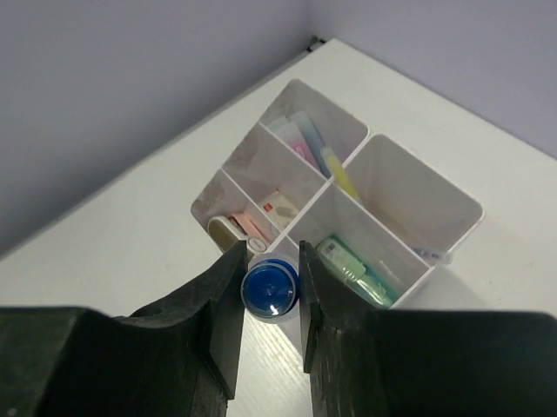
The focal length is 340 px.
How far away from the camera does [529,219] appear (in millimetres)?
345

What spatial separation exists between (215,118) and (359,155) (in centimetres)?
28.3

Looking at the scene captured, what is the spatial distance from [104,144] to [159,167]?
83 millimetres

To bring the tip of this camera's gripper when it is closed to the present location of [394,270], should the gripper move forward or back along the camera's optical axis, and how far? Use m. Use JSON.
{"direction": "forward", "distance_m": 0.118}

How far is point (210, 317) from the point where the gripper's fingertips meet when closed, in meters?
0.074

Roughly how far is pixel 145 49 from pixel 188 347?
444 millimetres

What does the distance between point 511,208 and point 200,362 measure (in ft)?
1.256

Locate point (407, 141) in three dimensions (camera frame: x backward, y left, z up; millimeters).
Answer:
(-418, -149, 80)

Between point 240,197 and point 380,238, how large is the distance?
0.134 meters

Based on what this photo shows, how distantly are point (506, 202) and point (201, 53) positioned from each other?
422 mm

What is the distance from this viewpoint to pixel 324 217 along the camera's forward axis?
292 millimetres

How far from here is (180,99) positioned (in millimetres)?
490

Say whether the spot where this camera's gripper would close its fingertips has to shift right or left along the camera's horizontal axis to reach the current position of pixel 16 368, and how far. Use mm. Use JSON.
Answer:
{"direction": "left", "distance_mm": 19}

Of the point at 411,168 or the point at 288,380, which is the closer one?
the point at 411,168

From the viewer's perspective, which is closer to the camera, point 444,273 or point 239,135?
point 444,273

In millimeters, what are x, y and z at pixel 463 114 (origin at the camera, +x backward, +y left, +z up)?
(-427, -223, 116)

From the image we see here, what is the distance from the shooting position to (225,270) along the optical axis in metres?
0.107

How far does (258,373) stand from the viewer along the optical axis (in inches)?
12.01

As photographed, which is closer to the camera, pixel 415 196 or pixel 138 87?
pixel 415 196

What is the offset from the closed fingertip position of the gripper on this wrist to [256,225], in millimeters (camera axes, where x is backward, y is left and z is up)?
(-202, 25, -1)

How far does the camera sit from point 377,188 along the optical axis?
0.983 ft

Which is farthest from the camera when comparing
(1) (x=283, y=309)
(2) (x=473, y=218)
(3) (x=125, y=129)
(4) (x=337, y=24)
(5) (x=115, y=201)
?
(4) (x=337, y=24)

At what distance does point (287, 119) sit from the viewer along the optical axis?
316 millimetres

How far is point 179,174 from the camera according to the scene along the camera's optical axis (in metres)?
0.437

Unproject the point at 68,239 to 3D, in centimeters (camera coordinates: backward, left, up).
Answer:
(-40.9, 26.3, -4.0)

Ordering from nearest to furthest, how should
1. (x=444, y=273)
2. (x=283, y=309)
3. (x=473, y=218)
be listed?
(x=283, y=309)
(x=473, y=218)
(x=444, y=273)

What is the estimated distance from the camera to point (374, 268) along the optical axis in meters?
0.302
